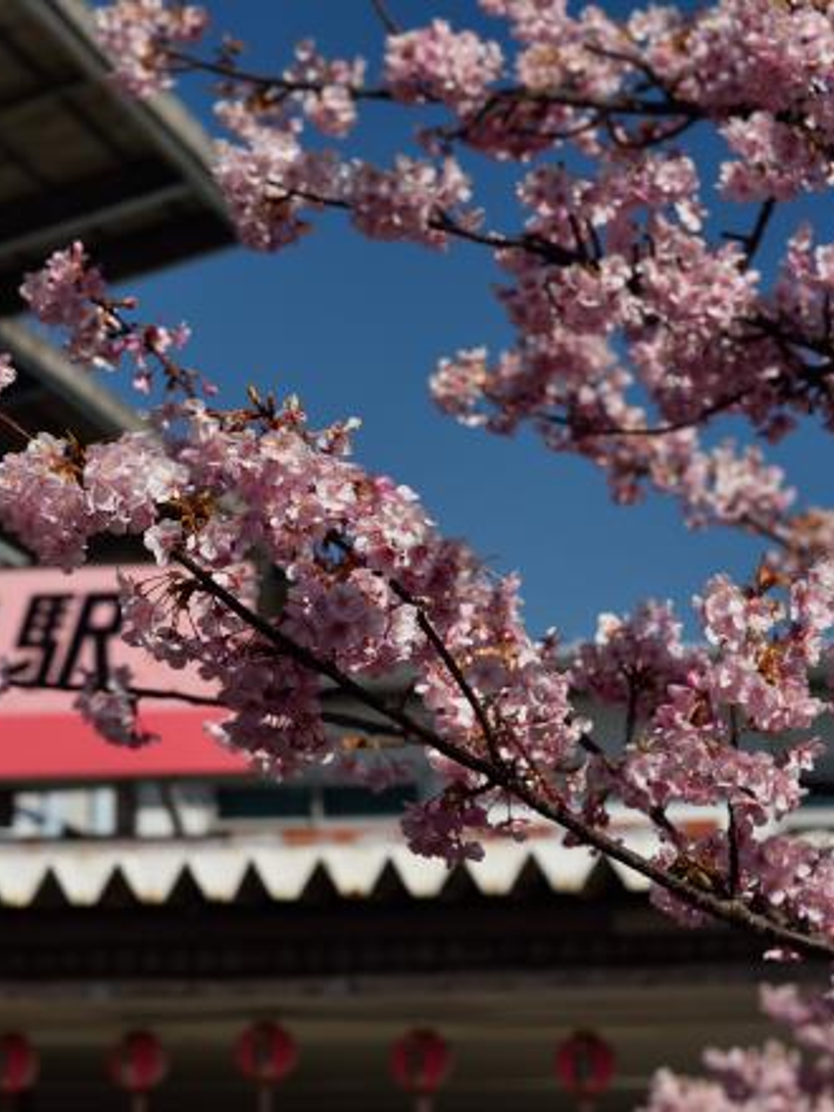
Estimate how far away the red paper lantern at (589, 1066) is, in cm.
1164.8
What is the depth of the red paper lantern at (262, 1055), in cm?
1159.4
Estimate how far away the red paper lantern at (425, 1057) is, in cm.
1164.1
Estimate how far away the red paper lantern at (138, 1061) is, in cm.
1187.5
